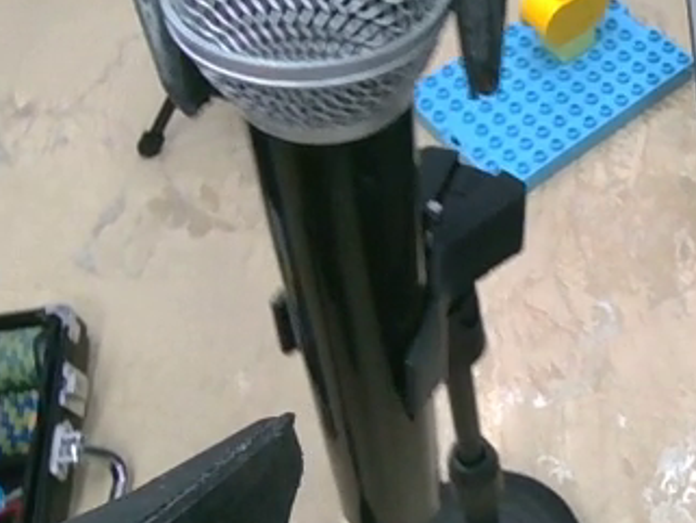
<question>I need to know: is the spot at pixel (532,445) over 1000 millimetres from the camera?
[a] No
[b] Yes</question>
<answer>[a]</answer>
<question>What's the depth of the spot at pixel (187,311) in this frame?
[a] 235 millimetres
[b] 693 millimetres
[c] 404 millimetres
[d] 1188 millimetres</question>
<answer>[b]</answer>
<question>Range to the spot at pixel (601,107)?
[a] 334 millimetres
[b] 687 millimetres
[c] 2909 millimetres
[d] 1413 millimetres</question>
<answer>[b]</answer>
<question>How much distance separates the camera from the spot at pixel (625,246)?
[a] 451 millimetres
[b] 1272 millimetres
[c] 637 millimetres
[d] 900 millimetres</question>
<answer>[c]</answer>
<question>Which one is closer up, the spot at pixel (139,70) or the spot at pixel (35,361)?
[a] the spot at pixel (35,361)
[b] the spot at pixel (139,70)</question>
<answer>[a]</answer>
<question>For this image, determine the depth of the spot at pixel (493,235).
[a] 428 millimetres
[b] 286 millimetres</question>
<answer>[b]</answer>
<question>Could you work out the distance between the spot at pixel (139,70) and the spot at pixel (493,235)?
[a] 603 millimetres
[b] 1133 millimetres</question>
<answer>[a]</answer>
